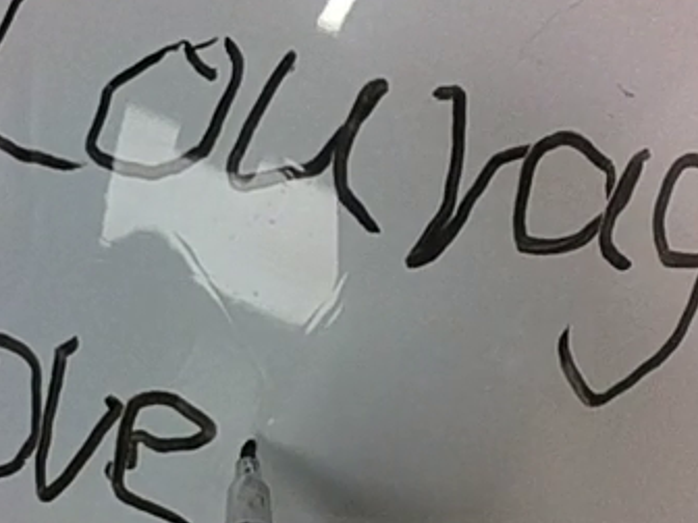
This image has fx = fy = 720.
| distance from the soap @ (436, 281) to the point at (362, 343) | can't see any soap |
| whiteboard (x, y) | (491, 497) |
